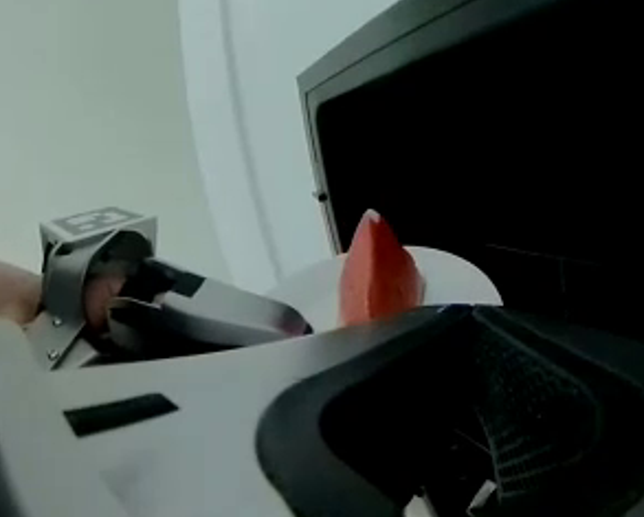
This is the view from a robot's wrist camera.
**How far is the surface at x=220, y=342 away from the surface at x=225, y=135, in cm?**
57.7 cm

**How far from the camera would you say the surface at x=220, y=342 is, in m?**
0.186 m

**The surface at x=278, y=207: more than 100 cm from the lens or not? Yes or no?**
no

